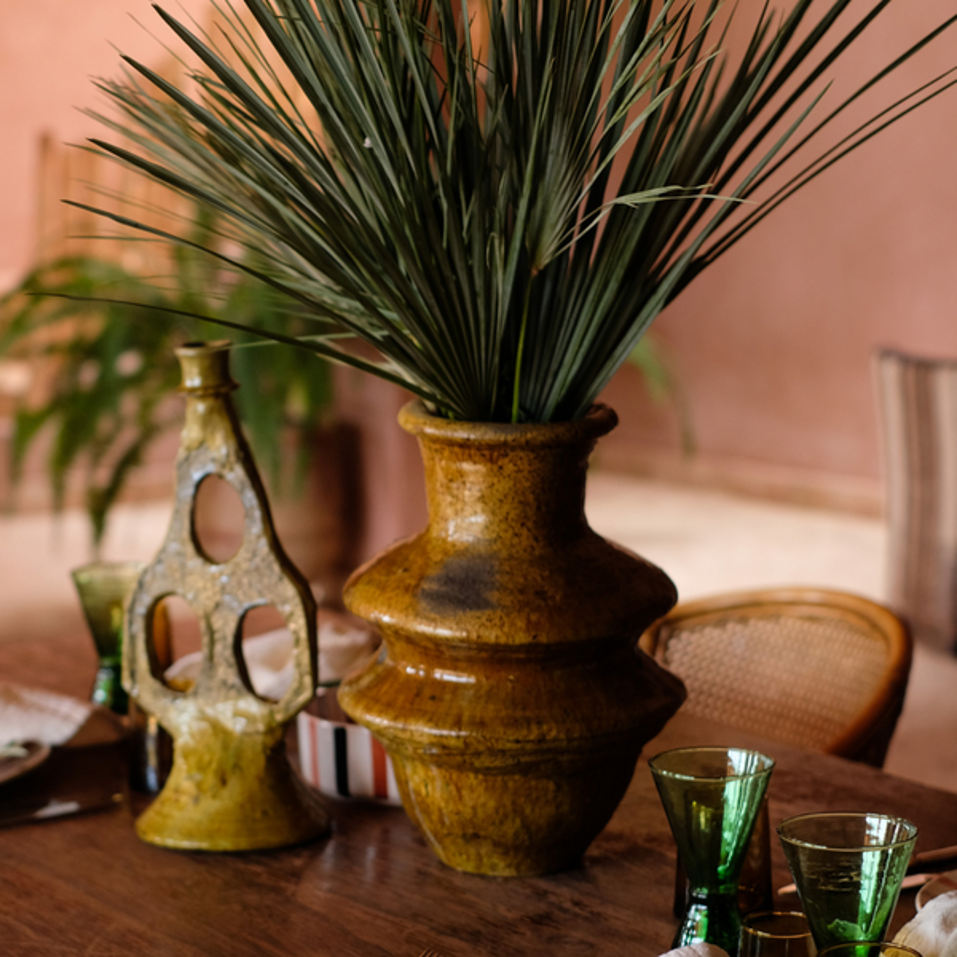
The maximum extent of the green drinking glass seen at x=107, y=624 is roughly twelve centimetres.
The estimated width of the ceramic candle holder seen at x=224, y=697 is fourteen centimetres.
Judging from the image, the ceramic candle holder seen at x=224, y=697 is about thirty-seven centimetres long.
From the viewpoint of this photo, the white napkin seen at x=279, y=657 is one hundred seventy-one centimetres away.
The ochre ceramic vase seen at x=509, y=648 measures twenty-three centimetres across.
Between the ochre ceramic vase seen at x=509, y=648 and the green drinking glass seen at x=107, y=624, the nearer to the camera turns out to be the ochre ceramic vase.
